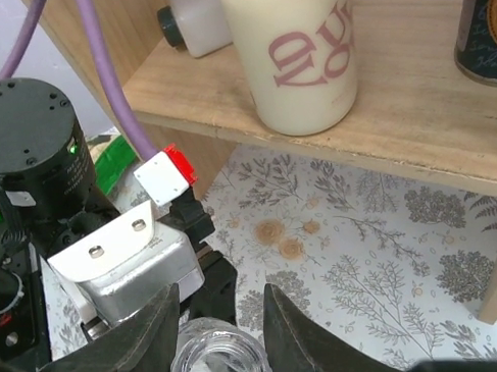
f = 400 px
Question: The bottle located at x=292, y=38 is the target. Does the cap located at x=165, y=15 need to go farther from the camera or closer to it to reach it? Select one.
A: closer B: farther
Answer: A: closer

Question: So in this frame, is the gripper off to the left or the right of the cap located at x=165, y=15?
A: left B: right
Answer: B: right

Question: Taking the cap located at x=165, y=15 as the reference point, is the bottle to the right or to the left in the picture?
A: right B: left
Answer: A: right

